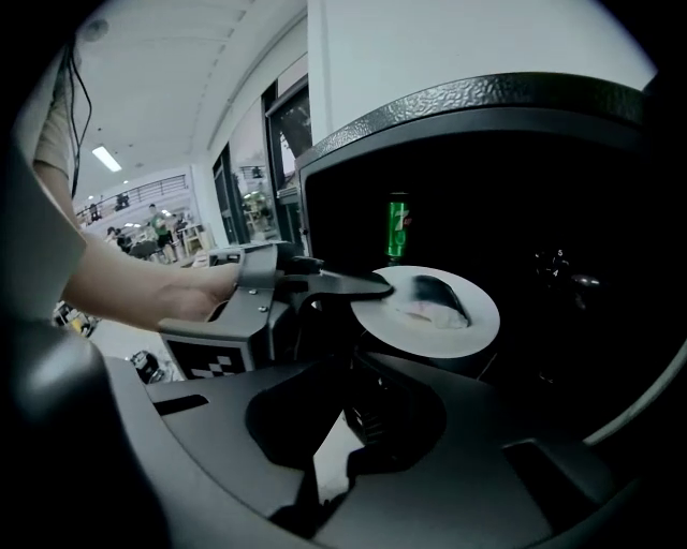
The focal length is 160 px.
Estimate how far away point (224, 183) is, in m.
2.03
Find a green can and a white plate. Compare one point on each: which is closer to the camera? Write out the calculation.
Green can: at (399, 208), depth ≈ 24.7 cm
White plate: at (399, 330), depth ≈ 12.3 cm
Compare the depths: 12.3 < 24.7
Answer: white plate
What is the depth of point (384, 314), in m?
0.14
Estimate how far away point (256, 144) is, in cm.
128.3
